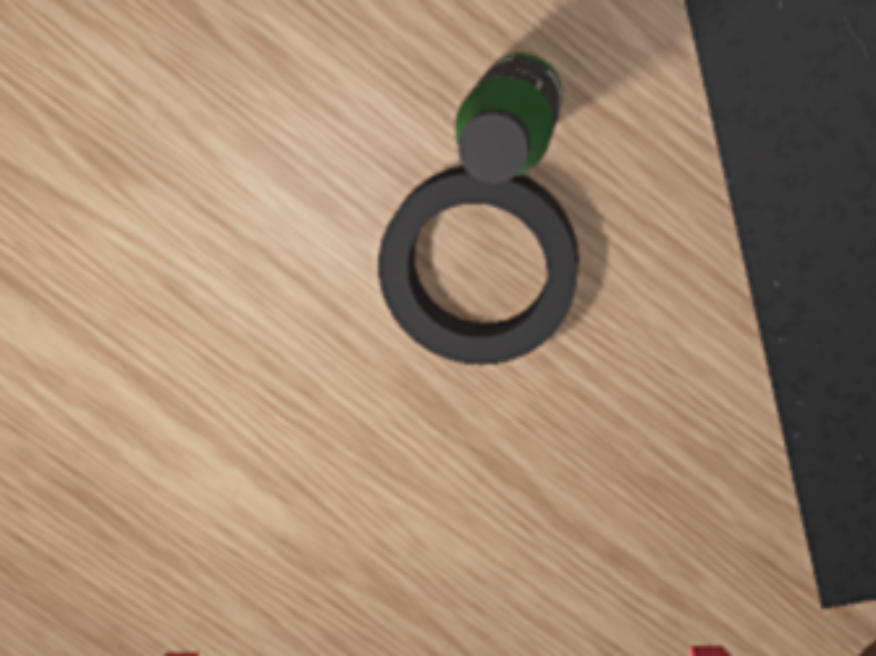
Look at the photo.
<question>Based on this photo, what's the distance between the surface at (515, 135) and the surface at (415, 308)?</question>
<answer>approximately 17.6 cm</answer>
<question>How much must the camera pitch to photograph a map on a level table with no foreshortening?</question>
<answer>approximately 23 degrees</answer>
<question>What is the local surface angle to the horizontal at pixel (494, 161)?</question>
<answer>approximately 0 degrees</answer>
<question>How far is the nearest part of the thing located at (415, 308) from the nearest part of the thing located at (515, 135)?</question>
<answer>approximately 1.8 cm</answer>
